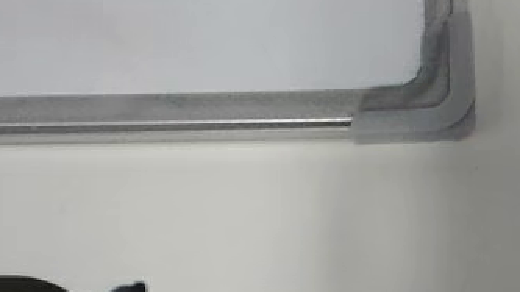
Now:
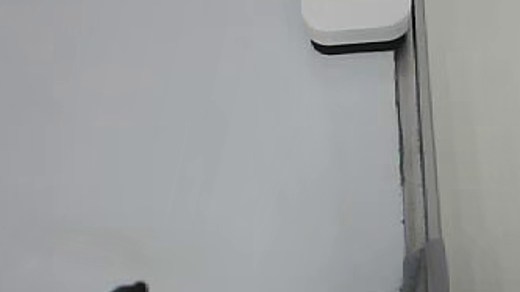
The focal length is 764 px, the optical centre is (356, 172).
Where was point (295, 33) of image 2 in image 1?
out of view
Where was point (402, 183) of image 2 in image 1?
out of view
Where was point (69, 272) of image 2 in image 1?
[33, 51]
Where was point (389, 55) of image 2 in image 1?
out of view
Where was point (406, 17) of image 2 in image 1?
out of view
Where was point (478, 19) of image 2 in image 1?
out of view
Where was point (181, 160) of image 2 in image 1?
out of view
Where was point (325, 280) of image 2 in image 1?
[330, 62]
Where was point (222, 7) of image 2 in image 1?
out of view
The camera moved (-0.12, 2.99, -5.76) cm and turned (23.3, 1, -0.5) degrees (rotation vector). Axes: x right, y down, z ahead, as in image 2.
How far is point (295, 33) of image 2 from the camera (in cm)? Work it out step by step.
In image 1: out of view, so can't triangulate
Depth ≈ 45.0 cm
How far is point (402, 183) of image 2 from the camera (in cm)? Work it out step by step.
In image 1: out of view, so can't triangulate
Depth ≈ 38.3 cm
